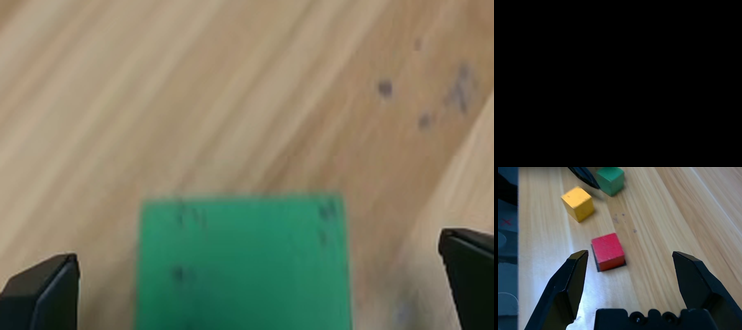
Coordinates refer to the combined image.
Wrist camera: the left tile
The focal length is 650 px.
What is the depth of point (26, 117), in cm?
19.2
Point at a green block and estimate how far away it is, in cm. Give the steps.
Location: (243, 299)
Opposite edges: (134, 310), (352, 303)
Size in pixels = sqrt((352 - 134)^2 + (310 - 303)^2) = 218 px
Real size ≈ 4.1 cm
Distance from the camera = focal length * real size / size in pixels = 650 * 4.1 / 218 = 12.2 cm
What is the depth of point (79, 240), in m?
0.174
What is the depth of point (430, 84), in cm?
17.6
